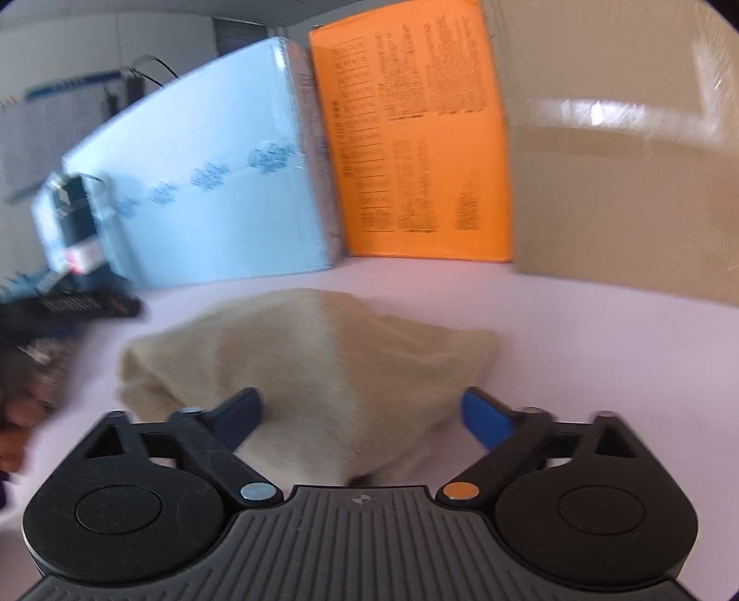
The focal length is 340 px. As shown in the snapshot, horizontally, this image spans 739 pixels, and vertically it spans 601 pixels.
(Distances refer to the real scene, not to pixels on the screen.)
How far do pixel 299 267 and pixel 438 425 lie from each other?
0.279 metres

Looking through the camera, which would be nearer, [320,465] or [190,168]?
[320,465]

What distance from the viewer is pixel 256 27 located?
2.804 metres

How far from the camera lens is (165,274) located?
0.466m

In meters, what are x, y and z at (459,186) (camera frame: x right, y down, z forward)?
(0.103, -0.126, 0.328)

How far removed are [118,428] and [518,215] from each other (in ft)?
1.073

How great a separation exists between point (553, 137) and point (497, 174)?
7.6 cm

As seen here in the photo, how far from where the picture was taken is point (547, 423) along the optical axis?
79mm

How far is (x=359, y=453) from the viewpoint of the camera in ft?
0.417

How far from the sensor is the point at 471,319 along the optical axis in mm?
263

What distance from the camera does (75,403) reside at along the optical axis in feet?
0.800

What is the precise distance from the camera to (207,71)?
29.9 cm

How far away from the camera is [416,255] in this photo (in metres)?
0.389

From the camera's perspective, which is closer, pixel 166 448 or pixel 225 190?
pixel 166 448

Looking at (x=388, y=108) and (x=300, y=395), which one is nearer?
(x=300, y=395)

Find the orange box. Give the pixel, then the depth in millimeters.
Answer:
[416, 139], 322 millimeters

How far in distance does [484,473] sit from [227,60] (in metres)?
0.418

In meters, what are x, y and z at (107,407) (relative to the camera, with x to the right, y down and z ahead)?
(-0.220, 0.086, 0.234)
